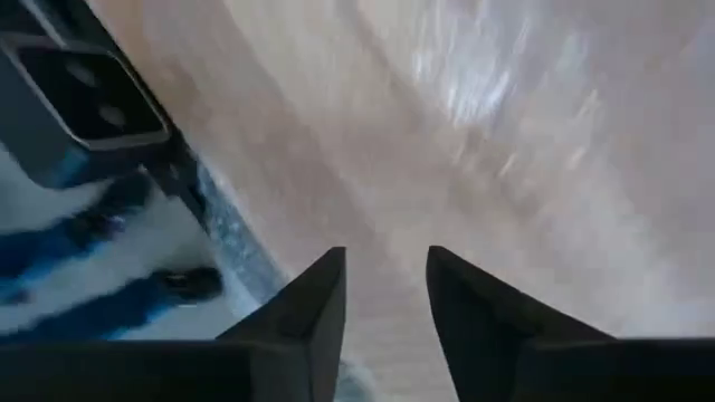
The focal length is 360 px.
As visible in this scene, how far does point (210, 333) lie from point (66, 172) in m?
0.099

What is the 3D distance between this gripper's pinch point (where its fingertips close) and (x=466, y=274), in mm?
29

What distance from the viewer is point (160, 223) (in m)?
0.166

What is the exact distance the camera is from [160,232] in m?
0.167

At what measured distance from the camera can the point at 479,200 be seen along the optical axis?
0.140 m

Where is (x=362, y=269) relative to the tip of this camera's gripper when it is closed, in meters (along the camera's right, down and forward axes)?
(-0.008, 0.010, 0.046)

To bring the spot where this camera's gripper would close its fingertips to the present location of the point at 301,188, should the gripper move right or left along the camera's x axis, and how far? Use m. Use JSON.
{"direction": "left", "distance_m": 0.033}

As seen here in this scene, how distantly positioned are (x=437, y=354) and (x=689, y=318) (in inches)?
3.81

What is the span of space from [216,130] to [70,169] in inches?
2.11

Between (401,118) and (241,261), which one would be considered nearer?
(401,118)

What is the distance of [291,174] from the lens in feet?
0.494

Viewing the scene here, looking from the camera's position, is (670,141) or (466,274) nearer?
(466,274)

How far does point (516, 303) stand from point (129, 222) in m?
0.169

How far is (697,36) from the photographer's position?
0.116 metres

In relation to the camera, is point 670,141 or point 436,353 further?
point 436,353

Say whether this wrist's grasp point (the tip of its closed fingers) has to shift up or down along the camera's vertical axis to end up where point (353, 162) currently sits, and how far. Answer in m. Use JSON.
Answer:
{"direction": "up", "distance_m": 0.034}

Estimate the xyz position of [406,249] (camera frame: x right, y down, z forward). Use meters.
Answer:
(0.020, 0.019, 0.150)

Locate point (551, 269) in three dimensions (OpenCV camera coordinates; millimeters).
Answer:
(77, 26, 142)

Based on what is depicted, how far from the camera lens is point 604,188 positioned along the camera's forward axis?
132 mm

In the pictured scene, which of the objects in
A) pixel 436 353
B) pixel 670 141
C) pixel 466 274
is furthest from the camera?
pixel 436 353

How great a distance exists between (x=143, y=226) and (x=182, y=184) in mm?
30

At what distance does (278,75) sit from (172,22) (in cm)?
4.9

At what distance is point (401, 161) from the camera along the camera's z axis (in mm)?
142

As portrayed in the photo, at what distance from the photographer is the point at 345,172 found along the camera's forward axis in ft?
0.480

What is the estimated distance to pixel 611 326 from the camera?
0.143 meters

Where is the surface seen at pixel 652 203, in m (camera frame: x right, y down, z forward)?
(0.108, 0.000, 0.130)

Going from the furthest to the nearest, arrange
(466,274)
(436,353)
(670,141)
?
1. (436,353)
2. (670,141)
3. (466,274)
